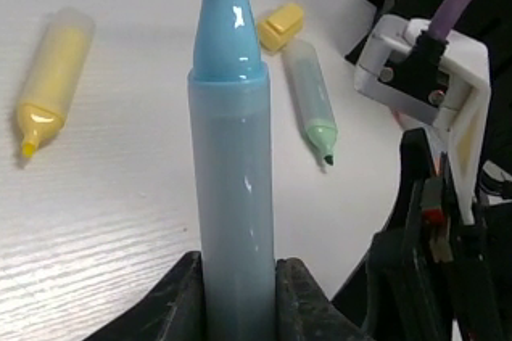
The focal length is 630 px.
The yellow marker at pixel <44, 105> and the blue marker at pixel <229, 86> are 0.23 m apart.
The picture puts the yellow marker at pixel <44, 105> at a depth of 0.31 m.
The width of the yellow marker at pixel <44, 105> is 0.02 m.
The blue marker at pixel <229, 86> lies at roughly 0.10 m from the camera.
